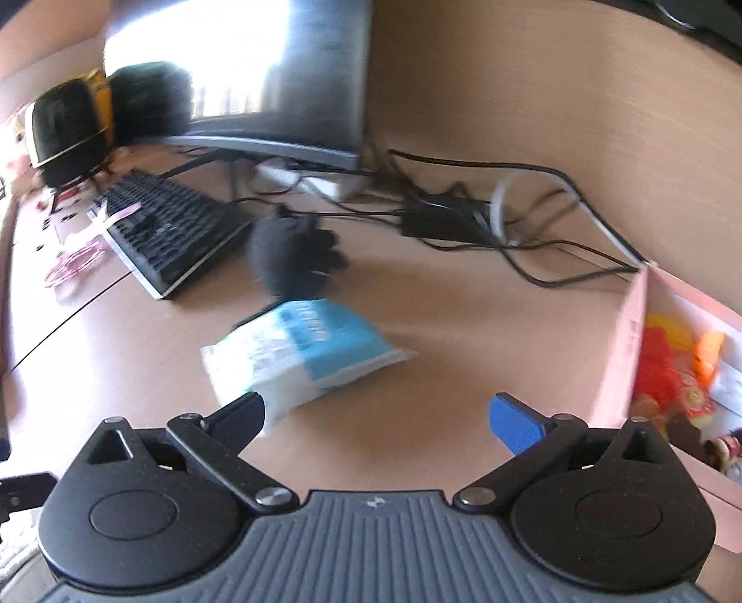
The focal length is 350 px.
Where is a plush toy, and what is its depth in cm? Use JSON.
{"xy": [297, 258], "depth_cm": 27.2}
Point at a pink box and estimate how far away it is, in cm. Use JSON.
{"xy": [630, 343], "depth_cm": 19.8}
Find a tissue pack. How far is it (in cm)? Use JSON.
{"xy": [297, 357], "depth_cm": 21.0}
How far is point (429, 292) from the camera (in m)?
0.321
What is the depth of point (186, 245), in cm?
32.1
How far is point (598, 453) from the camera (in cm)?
7.4
